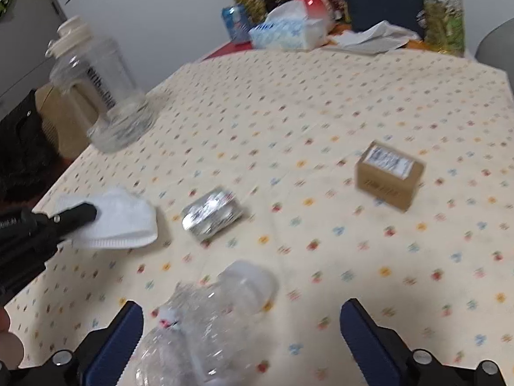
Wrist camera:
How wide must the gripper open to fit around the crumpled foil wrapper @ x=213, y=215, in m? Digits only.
0.042
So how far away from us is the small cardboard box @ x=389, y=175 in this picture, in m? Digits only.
0.165
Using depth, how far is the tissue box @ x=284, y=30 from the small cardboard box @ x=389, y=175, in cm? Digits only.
41.4
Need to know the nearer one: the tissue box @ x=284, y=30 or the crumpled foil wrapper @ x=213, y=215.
crumpled foil wrapper
